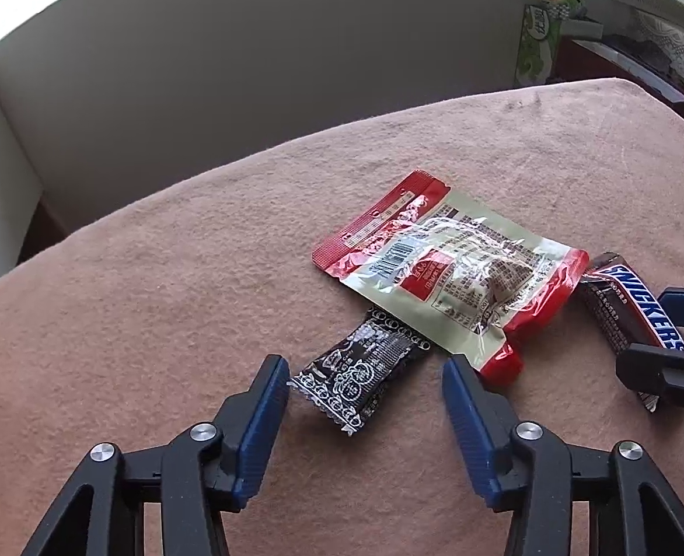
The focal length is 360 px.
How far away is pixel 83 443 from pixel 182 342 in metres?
0.068

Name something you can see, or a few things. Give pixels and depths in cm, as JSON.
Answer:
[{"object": "small black sachet", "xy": [356, 377], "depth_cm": 11.7}, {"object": "red pouch", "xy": [455, 273], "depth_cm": 13.1}]

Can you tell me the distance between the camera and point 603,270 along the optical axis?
128mm

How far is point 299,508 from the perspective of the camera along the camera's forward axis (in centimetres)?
9.9

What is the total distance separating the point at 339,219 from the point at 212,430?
118 mm

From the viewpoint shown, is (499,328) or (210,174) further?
(210,174)

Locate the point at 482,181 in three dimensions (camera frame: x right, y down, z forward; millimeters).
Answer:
(77, -53, 182)

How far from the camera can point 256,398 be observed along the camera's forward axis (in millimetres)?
94

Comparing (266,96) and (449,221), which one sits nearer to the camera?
(449,221)

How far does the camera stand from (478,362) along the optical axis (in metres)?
0.115

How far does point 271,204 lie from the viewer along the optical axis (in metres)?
0.185

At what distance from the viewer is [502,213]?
16.6 centimetres

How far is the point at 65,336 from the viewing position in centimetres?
14.5

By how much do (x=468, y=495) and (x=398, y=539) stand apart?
1.05 inches

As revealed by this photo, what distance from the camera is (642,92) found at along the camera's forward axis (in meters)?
0.256

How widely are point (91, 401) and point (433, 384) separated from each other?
0.476ft

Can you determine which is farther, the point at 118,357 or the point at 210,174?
the point at 210,174

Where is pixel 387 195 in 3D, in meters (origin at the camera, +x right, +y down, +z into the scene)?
(0.023, -0.041, 0.177)
